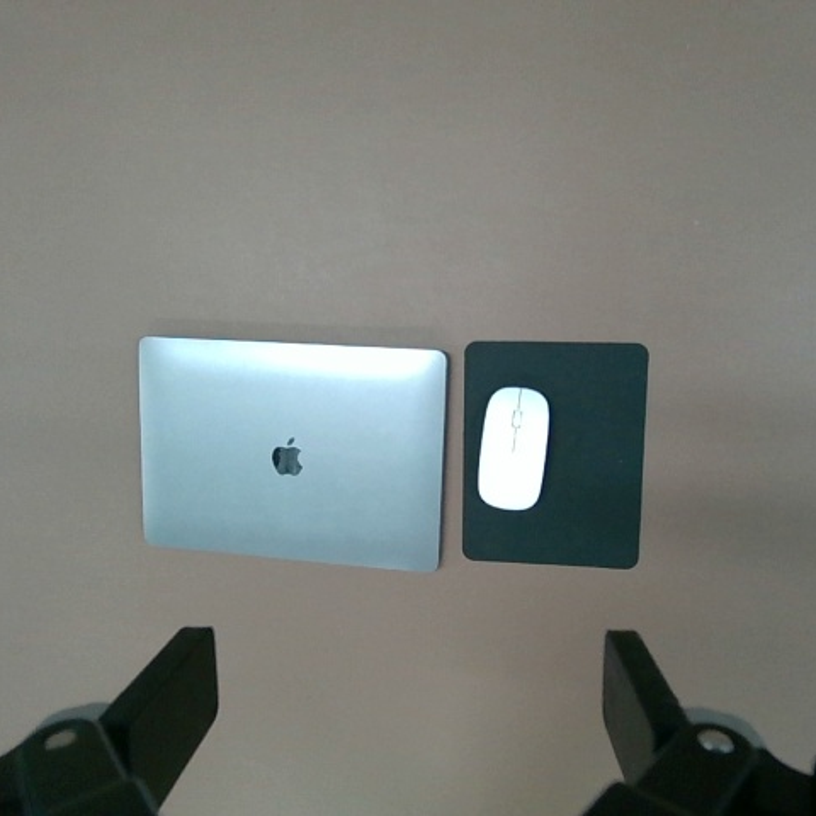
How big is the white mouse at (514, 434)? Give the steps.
Actual size ≈ 11.3 cm
Endpoints: (505, 509), (521, 388)
Size in pixels = sqrt((521 - 505)^2 + (509 - 388)^2) = 122 px
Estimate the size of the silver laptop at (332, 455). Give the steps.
Actual size ≈ 30.5 cm
Endpoints: (141, 446), (442, 461)
Size in pixels = sqrt((442 - 141)^2 + (461 - 446)^2) = 301 px
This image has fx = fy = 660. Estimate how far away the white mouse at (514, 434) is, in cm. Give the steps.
Distance from the camera = focal length * actual size / size in pixels = 660 * 11.3 / 122 = 61.1 cm
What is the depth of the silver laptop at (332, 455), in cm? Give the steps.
Distance from the camera = focal length * actual size / size in pixels = 660 * 30.5 / 301 = 66.9 cm
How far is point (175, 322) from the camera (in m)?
0.641
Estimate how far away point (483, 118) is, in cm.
58.0
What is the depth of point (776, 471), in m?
0.586
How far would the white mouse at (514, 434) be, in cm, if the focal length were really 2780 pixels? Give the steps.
Distance from the camera = focal length * actual size / size in pixels = 2780 * 11.3 / 122 = 257.5 cm
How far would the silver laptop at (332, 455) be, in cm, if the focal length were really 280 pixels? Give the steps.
Distance from the camera = focal length * actual size / size in pixels = 280 * 30.5 / 301 = 28.4 cm
